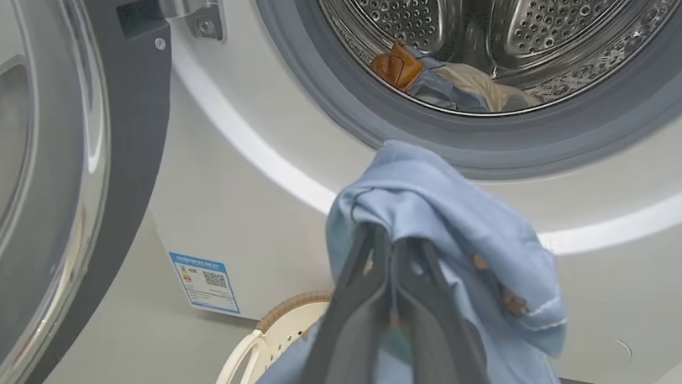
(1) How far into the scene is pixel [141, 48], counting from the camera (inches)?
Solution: 9.4 inches
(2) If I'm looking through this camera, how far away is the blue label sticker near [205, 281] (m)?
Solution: 0.483 meters
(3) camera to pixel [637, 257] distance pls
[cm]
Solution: 32.7 centimeters
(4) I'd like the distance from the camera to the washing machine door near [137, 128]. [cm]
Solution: 25.6 centimeters
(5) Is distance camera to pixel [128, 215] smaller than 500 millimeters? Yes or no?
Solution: yes
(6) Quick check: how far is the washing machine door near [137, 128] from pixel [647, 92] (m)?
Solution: 0.332 meters
